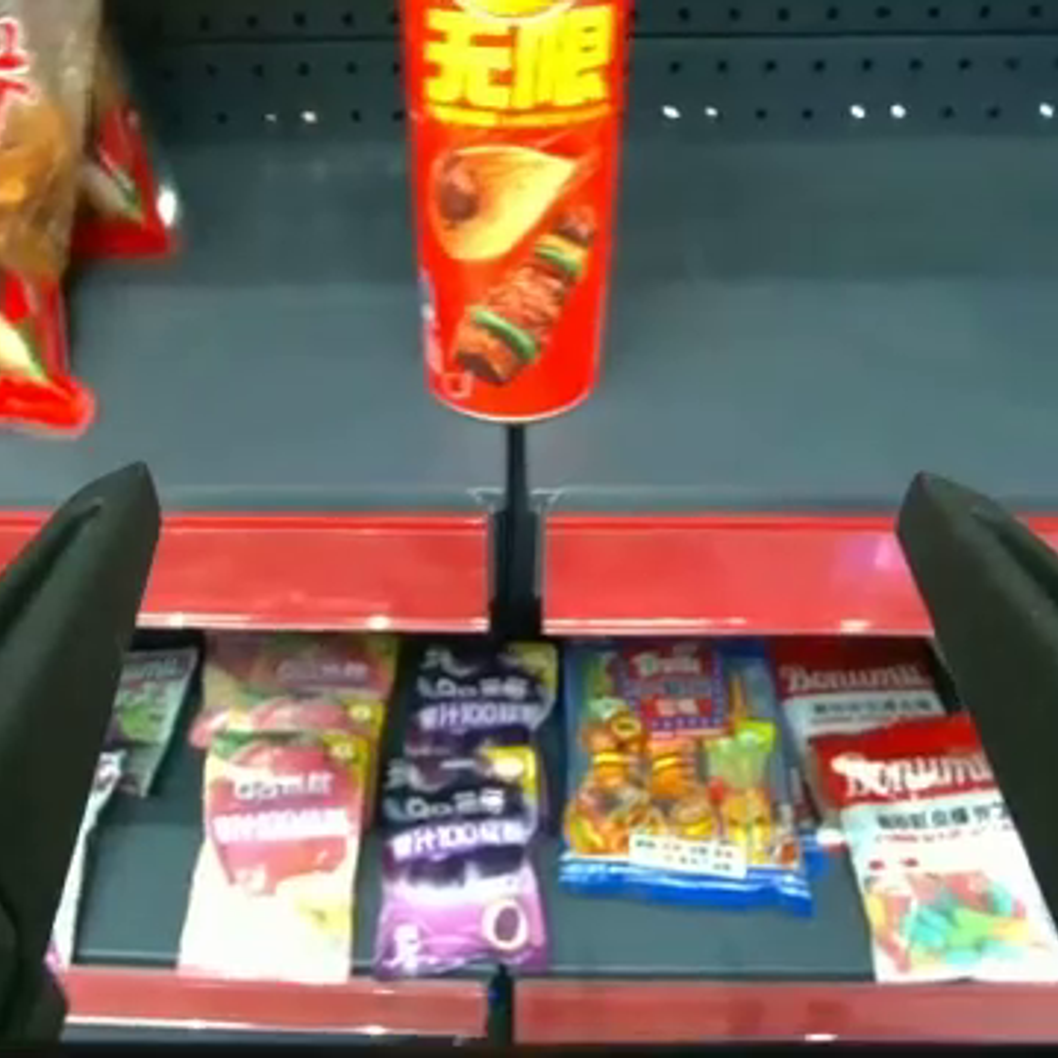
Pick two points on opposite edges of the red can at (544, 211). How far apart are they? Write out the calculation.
True size: about 6.3 cm
Opposite edges: (415, 211), (615, 211)
Apparent size = 615 - 415 = 200 px
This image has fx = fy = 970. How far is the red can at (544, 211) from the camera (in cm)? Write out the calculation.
Distance = focal length * true size / apparent size = 970 * 6.3 / 200 = 30.6 cm
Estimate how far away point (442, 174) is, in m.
0.292
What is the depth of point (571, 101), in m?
0.273
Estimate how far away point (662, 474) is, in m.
0.320
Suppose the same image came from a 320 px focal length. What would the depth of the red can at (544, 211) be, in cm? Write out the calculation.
Distance = focal length * true size / apparent size = 320 * 6.3 / 200 = 10.1 cm
